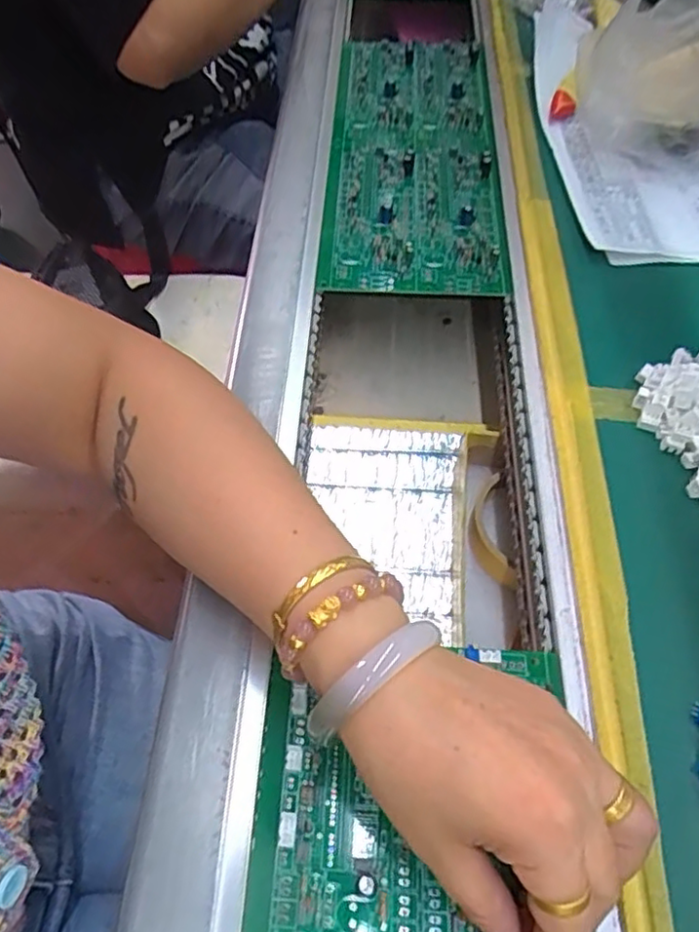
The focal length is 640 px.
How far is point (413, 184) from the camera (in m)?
0.546
